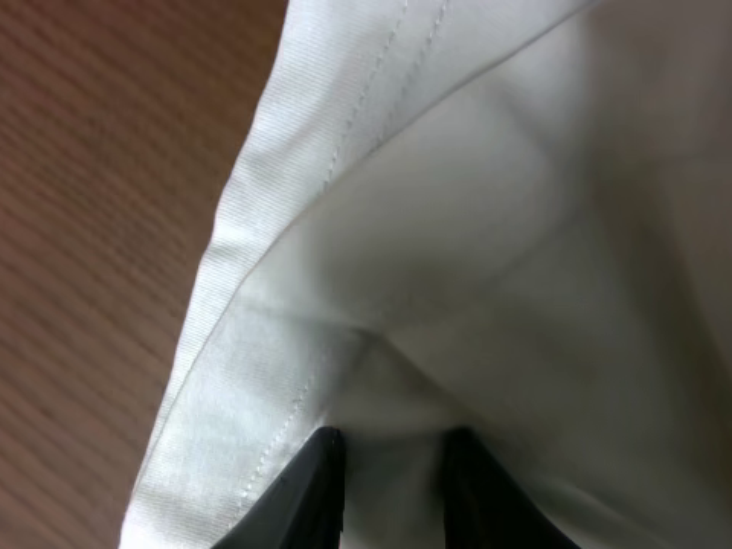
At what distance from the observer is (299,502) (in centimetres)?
6.5

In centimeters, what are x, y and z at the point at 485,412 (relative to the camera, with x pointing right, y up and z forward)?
(2.3, -2.6, 9.4)

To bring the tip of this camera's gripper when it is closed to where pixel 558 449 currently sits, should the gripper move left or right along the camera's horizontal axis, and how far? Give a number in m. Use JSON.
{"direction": "right", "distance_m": 0.034}

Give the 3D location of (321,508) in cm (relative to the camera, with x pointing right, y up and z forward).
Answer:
(-0.6, -3.4, 7.2)

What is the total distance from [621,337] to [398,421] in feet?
0.145

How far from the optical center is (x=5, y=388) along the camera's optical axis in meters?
0.117

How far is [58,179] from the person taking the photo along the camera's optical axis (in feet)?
0.339

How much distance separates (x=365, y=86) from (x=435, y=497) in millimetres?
79

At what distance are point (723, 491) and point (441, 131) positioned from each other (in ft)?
0.280

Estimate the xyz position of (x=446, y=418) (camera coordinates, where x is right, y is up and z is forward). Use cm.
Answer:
(1.6, -2.8, 9.5)

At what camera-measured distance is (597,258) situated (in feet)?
0.282

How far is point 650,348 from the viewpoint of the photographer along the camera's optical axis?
8.7cm

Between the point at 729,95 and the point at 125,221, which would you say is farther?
the point at 125,221

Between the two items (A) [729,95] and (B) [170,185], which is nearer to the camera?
(A) [729,95]

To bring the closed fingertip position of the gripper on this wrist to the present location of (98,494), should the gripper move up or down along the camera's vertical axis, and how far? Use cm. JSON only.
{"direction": "down", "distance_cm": 1.8}

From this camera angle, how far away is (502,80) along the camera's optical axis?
0.272ft

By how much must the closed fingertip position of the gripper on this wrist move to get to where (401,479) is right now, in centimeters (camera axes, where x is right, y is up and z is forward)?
(0.4, -0.7, 0.3)

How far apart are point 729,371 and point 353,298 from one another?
7.0cm

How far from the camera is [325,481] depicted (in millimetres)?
74

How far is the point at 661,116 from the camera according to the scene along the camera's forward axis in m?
0.079

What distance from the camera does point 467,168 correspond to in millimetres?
87

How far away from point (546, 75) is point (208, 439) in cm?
9.7

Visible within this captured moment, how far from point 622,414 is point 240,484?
0.078 m

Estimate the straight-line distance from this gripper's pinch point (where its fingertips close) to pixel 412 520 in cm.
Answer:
1.7
